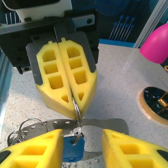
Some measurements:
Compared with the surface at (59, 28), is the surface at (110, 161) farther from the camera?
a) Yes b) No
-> b
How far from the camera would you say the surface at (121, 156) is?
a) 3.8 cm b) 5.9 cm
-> b
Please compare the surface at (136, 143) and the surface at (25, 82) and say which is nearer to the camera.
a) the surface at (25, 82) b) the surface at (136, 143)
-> b
